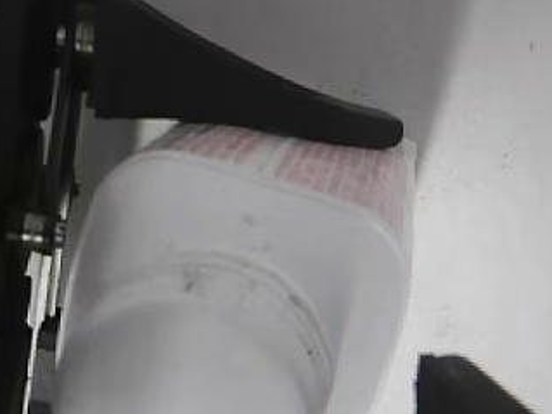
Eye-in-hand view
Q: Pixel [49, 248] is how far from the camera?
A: 15.8 cm.
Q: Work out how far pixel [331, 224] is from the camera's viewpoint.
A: 13.3 cm.
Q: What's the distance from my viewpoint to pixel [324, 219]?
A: 13.3 cm.
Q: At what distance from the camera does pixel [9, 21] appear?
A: 16.0 cm.
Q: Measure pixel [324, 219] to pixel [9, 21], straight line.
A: 7.4 cm.
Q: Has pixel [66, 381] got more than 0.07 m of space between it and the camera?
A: Yes.
